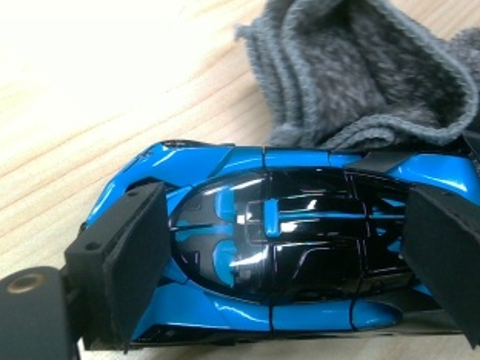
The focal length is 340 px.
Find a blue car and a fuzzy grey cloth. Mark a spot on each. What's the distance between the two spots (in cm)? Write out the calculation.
Blue car: pixel (286, 268), depth ≈ 8.5 cm
Fuzzy grey cloth: pixel (370, 86), depth ≈ 13.1 cm
Difference in the image plane ≈ 7.0 cm
Depth difference = 13.1 - 8.5 = 4.6 cm
Straight-line distance = sqrt(difference in the image plane^2 + depth difference^2) = sqrt(7.0^2 + 4.6^2) = 8.4 cm
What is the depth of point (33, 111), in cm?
14.7
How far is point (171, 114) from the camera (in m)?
0.15
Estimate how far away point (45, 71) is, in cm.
15.8
